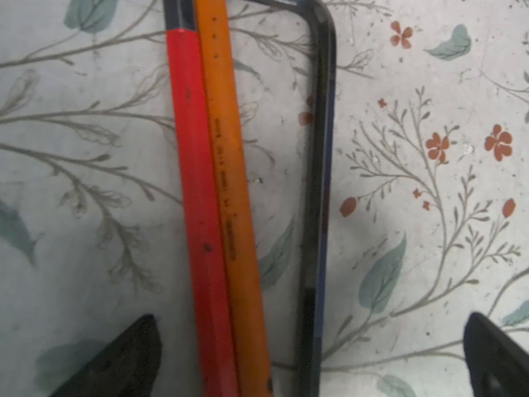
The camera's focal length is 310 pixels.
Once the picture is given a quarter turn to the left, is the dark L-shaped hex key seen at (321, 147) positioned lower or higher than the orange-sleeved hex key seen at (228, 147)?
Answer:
higher
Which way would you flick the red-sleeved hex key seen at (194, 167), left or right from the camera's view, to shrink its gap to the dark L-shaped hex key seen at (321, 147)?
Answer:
right
